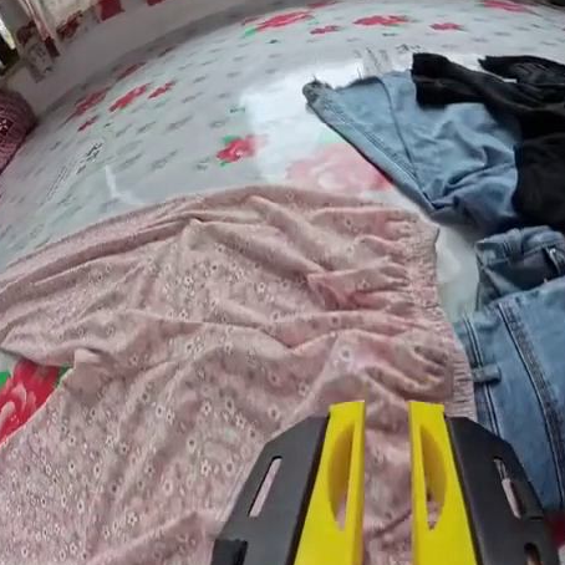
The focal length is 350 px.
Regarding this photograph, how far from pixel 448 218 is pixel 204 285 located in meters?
0.25

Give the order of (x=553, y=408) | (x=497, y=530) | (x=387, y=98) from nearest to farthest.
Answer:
(x=497, y=530)
(x=553, y=408)
(x=387, y=98)

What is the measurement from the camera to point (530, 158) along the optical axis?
303 mm

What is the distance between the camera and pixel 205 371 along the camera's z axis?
0.991 ft

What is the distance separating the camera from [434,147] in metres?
0.40

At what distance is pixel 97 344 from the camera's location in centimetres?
37.5

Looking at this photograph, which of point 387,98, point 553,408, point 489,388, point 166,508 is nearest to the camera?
point 553,408

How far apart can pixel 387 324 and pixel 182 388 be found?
18.5 centimetres

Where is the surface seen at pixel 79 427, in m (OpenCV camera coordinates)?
(-0.219, 0.128, 0.320)

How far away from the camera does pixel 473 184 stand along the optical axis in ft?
0.99

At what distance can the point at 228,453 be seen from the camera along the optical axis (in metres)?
0.25

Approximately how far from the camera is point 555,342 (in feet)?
0.60

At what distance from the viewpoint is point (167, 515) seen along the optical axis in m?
0.24

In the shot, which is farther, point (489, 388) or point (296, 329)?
point (296, 329)

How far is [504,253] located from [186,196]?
393 mm

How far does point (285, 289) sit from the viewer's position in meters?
0.33

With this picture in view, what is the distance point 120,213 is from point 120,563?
0.47m

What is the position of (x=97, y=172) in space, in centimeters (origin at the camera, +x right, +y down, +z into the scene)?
(-37.4, -24.5, 68.7)

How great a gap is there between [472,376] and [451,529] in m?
0.17

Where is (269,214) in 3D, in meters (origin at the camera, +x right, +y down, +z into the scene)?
(-0.015, -0.075, 0.399)

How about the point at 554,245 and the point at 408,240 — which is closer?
the point at 554,245

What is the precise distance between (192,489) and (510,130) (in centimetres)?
53.8
